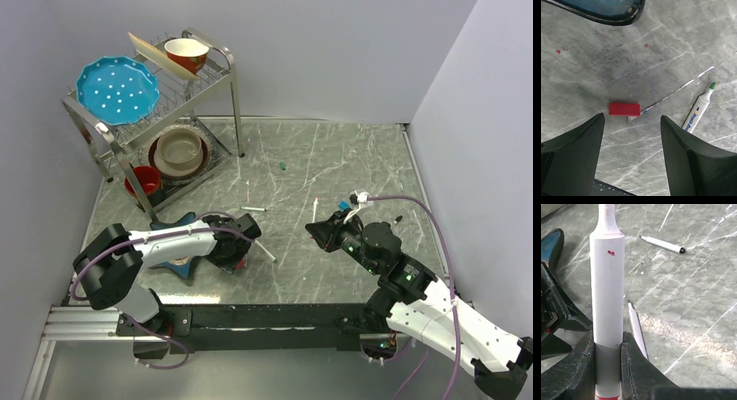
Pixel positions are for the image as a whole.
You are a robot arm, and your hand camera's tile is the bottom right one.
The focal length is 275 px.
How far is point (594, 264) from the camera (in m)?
0.104
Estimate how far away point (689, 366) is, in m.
0.340
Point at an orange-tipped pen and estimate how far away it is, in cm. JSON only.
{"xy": [607, 299], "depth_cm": 11.2}
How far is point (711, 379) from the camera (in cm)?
32.2
